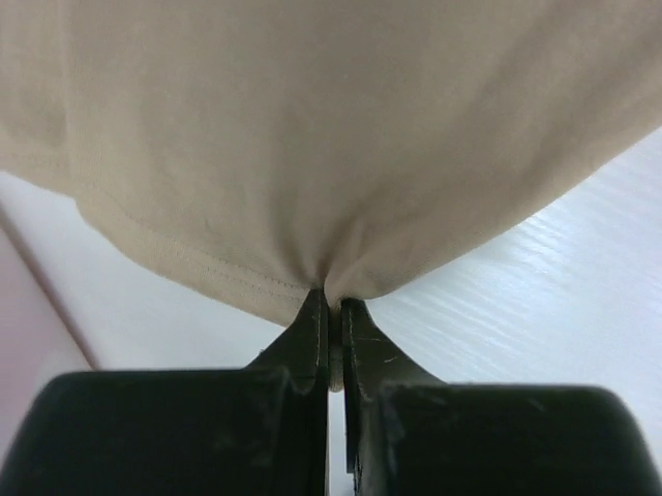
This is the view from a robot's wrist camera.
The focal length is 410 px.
Camera-to-surface at (621, 315) range?
Options: 2.9 in | 4.8 in
Answer: 4.8 in
Range to the surface at (420, 130)?
Options: 2.1 in | 4.3 in
Answer: 4.3 in
Which is closer to where the photo was taken from, the surface at (355, 18) or the surface at (236, 373)?
Options: the surface at (236, 373) | the surface at (355, 18)
Answer: the surface at (236, 373)
Which lies at a shorter distance from the camera: the surface at (29, 149) or the surface at (610, 359)?
Options: the surface at (610, 359) | the surface at (29, 149)
Answer: the surface at (610, 359)
Estimate depth: the surface at (25, 171).
Options: 3.4 in | 6.4 in | 11.9 in
Answer: 6.4 in
